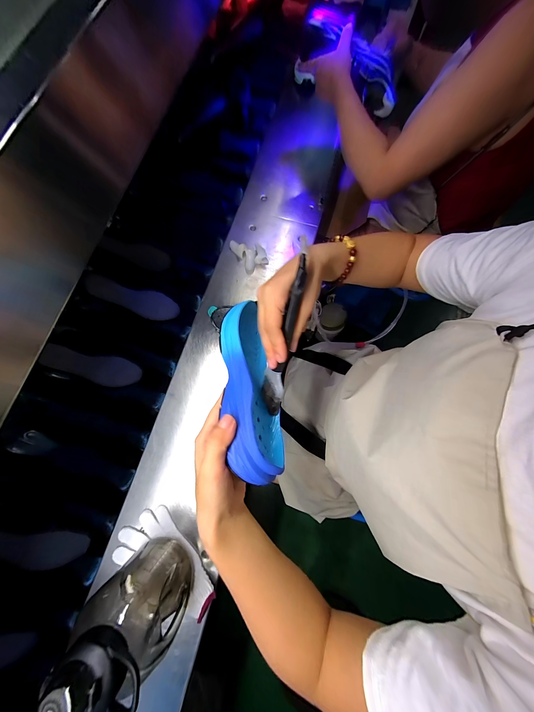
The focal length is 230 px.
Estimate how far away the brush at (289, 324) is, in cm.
24.7
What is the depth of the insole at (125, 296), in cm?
58.8
